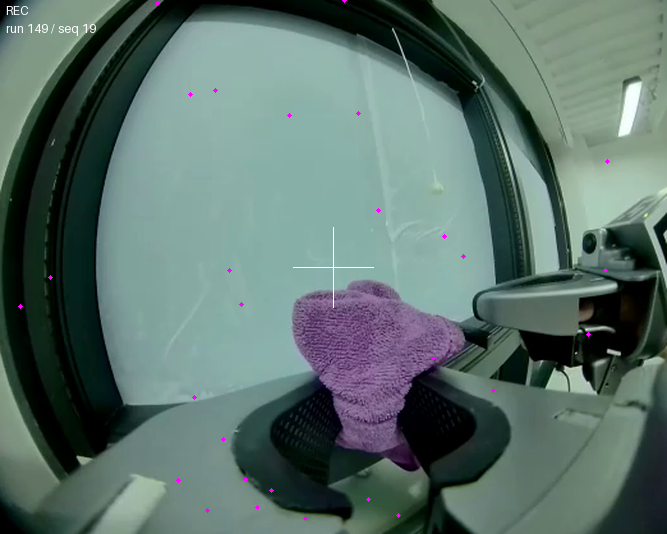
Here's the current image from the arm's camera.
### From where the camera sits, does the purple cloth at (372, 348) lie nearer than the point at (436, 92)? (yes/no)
Yes.

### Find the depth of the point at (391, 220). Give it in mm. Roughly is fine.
About 297 mm.

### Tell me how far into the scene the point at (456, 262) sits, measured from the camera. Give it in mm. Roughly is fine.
About 359 mm.

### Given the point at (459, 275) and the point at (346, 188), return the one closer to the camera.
The point at (346, 188).

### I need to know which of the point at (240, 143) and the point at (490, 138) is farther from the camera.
The point at (490, 138).

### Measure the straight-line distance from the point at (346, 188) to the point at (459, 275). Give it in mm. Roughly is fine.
About 299 mm.

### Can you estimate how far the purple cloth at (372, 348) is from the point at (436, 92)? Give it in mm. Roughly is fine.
About 688 mm.

